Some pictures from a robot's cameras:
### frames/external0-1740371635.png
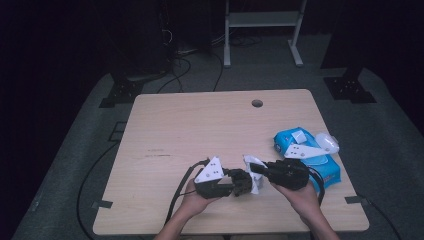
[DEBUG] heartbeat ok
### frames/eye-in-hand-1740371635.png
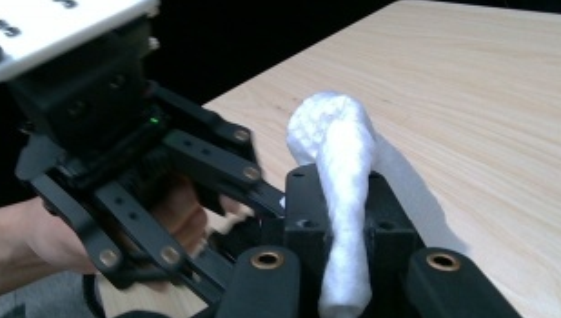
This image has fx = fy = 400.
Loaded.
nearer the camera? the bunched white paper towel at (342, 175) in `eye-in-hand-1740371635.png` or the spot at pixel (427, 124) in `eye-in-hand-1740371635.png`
the bunched white paper towel at (342, 175) in `eye-in-hand-1740371635.png`

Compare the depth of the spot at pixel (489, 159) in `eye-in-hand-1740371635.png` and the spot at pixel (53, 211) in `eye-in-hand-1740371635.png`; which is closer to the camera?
the spot at pixel (53, 211) in `eye-in-hand-1740371635.png`

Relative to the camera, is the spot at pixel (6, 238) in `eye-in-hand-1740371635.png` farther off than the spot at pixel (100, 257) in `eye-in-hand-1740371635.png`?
yes

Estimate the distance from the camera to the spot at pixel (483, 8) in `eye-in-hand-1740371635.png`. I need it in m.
~0.562 metres

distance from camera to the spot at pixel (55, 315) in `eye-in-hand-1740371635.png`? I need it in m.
~1.284 metres

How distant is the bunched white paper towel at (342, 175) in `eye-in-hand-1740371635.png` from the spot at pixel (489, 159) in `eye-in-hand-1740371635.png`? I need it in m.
~0.285 metres

